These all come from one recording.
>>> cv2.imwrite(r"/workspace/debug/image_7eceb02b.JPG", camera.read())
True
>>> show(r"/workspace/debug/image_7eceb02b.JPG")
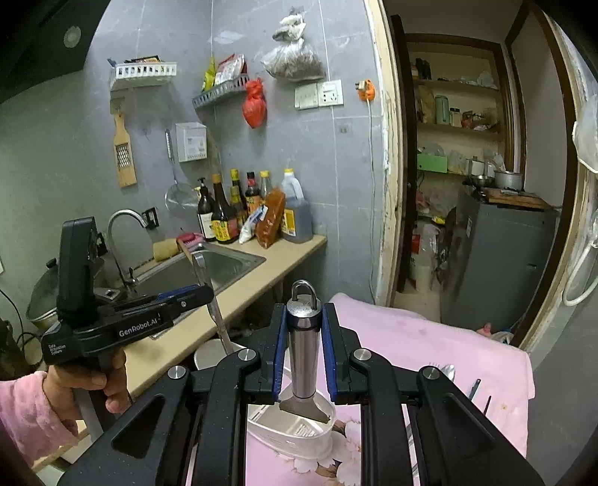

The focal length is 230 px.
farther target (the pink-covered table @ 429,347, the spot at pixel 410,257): The spot at pixel 410,257
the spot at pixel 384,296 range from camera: 816 millimeters
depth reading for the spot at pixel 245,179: 921 millimeters
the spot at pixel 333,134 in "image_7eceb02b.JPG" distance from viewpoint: 653 millimeters
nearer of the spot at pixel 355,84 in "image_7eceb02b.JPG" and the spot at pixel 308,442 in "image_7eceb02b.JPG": The spot at pixel 308,442 in "image_7eceb02b.JPG"
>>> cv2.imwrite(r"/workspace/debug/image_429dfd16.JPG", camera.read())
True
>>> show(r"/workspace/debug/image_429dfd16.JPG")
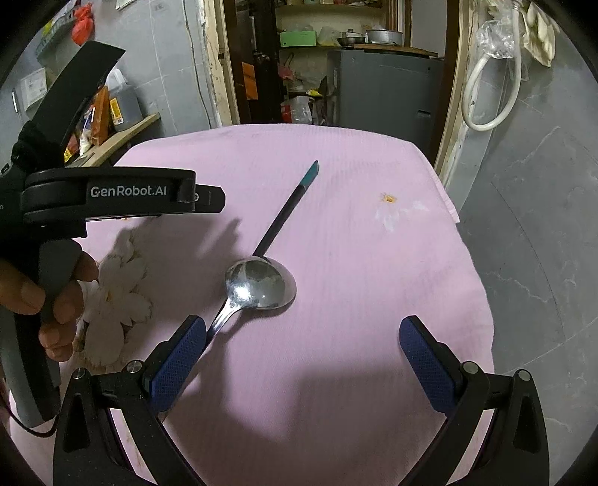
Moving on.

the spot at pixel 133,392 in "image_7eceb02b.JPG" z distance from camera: 280 millimeters
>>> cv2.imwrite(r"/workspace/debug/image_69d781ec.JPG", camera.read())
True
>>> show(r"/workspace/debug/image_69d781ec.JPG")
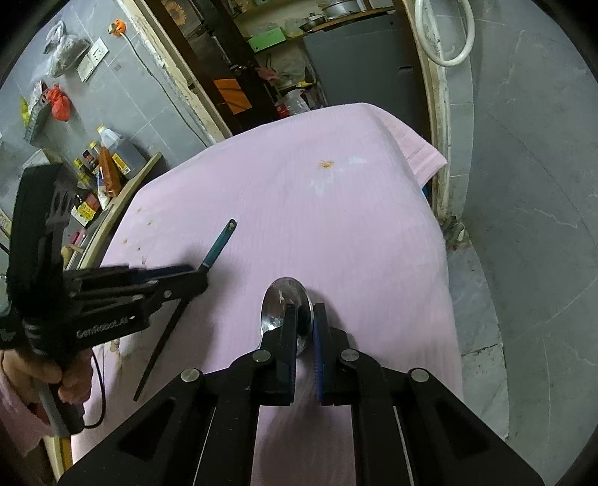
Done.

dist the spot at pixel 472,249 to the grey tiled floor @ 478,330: 353 millimeters
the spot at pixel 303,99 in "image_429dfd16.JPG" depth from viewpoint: 1305 millimeters
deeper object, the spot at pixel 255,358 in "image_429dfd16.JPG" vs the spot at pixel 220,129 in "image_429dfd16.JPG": The spot at pixel 220,129 in "image_429dfd16.JPG"
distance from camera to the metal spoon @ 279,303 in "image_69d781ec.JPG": 120 millimeters
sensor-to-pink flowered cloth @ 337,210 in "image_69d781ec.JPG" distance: 163 millimeters
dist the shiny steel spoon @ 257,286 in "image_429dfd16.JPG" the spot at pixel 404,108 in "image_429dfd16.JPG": 1027 millimeters
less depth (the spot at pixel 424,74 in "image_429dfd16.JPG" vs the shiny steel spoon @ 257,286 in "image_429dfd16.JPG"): The shiny steel spoon @ 257,286 in "image_429dfd16.JPG"
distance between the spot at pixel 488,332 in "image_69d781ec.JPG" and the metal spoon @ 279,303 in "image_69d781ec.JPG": 875 millimeters
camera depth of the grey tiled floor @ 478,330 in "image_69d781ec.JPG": 610 millimeters
